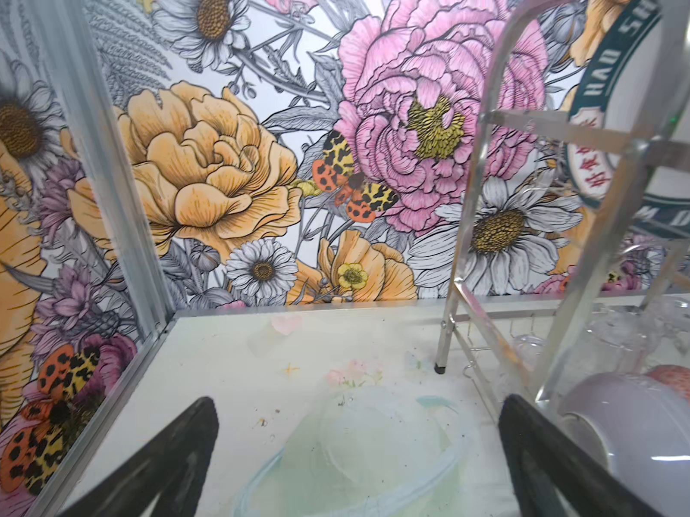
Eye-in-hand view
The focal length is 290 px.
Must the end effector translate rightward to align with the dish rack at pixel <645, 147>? yes
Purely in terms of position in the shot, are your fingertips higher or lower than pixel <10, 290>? lower
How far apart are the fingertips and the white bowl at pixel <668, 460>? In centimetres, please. approx. 25.7 cm
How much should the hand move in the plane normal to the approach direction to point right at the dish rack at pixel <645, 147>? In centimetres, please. right: 14.4 cm / up: 6.5 cm
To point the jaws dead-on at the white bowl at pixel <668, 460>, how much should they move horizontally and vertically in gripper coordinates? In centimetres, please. right: 21.6 cm / down: 12.7 cm
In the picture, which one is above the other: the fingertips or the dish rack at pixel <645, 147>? the dish rack at pixel <645, 147>
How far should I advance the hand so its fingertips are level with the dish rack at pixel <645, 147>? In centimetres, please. approx. 8.7 cm
